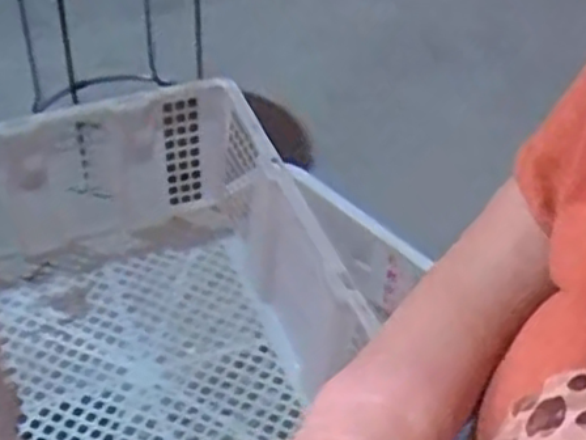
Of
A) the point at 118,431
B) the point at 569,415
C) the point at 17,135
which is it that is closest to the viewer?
the point at 569,415

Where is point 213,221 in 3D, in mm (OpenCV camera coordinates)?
(-91, 3, 1025)

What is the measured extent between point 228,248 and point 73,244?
0.560ft

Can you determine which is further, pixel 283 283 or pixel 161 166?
pixel 161 166

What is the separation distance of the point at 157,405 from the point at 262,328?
13.9 centimetres

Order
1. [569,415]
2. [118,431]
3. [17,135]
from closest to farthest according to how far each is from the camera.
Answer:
[569,415]
[118,431]
[17,135]

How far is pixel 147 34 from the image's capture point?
1.713 meters

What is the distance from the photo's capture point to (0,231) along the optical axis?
0.942 m

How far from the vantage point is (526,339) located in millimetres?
354

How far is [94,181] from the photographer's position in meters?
0.967

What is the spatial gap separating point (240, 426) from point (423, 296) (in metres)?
0.473

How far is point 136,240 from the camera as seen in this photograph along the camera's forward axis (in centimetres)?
99.4

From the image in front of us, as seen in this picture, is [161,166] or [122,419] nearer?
[122,419]

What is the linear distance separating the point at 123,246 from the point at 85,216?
5.3 cm

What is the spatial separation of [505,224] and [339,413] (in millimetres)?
151

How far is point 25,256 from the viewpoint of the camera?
96.1cm

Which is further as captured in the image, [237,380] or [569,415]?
[237,380]

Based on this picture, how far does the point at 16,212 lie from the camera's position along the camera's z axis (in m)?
0.941

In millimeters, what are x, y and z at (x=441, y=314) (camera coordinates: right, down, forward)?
(61, 40, 376)

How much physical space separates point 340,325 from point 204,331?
188 millimetres

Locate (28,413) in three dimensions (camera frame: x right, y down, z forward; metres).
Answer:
(-0.254, 0.185, 0.838)

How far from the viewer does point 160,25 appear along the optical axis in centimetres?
175.6

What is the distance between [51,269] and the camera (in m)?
0.969
